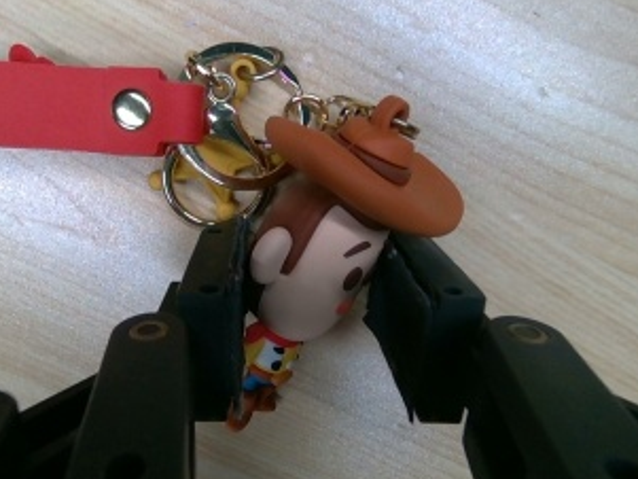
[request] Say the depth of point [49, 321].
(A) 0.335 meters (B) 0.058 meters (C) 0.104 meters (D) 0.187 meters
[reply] C
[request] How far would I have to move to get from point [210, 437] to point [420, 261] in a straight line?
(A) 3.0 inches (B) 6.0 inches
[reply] A
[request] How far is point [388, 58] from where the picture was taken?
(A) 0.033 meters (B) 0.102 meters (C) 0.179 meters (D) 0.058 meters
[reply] B
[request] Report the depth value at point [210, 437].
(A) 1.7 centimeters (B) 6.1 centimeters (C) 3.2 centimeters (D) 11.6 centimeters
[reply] D
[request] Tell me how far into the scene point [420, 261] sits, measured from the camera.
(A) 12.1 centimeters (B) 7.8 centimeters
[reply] B
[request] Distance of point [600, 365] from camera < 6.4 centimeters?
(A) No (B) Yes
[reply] A
